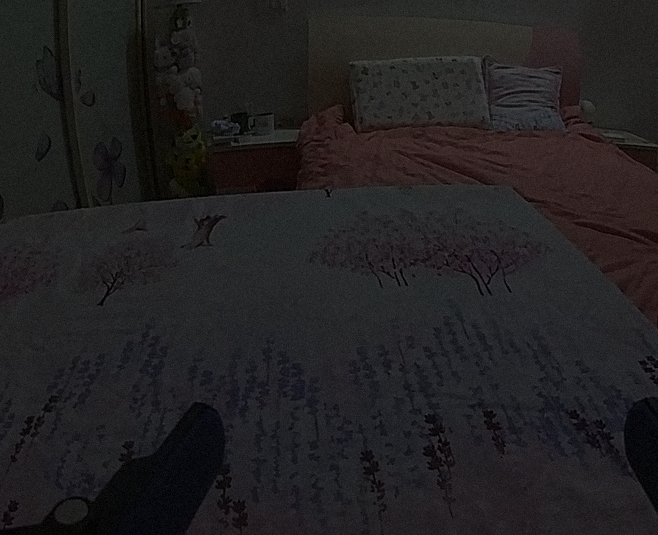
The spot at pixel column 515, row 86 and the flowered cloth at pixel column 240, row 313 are 235.3 cm apart.
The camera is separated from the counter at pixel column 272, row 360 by 36.6 cm.
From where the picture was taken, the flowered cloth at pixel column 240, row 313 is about 42.7 cm away.
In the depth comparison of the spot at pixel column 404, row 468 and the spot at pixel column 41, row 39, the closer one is the spot at pixel column 404, row 468.
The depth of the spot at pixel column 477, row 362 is 34.9 cm.
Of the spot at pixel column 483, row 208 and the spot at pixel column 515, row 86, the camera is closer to the spot at pixel column 483, row 208.
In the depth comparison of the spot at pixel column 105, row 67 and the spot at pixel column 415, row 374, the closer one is the spot at pixel column 415, row 374.
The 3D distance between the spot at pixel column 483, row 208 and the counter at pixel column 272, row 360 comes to 39.1 cm.
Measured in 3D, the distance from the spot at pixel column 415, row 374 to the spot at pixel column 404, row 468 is 8.8 cm.
